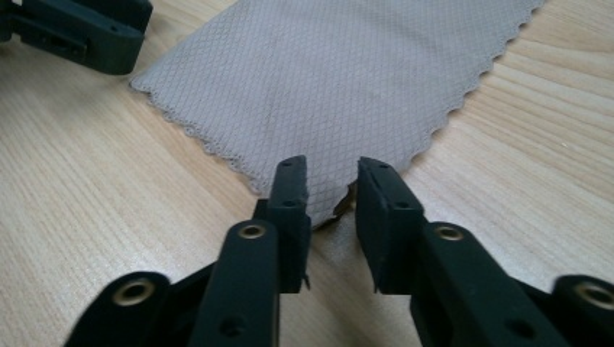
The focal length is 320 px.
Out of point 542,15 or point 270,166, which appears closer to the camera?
point 270,166

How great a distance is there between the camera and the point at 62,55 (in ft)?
0.427

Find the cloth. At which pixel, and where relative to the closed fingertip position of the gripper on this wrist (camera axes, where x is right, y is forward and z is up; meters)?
(341, 80), offset (0.007, 0.031, 0.049)

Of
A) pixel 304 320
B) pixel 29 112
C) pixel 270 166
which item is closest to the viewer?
pixel 304 320

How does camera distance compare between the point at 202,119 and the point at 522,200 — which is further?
the point at 202,119

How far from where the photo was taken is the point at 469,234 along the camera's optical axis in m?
0.066

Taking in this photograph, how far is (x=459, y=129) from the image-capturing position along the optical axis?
0.127 m

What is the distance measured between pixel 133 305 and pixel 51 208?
97mm

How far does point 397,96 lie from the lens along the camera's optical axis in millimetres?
137

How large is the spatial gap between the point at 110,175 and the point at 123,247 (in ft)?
0.108

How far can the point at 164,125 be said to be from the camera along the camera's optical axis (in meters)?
0.138

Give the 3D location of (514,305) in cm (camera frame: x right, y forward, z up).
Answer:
(3.2, 4.8, -2.1)

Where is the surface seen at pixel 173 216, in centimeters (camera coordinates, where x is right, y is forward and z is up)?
(-4.9, 11.6, -1.6)

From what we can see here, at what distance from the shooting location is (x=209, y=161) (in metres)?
0.127

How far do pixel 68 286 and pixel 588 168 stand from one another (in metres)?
0.189

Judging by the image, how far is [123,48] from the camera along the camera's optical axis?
133 millimetres

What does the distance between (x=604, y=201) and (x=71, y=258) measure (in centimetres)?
18.8

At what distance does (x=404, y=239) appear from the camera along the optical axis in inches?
2.77
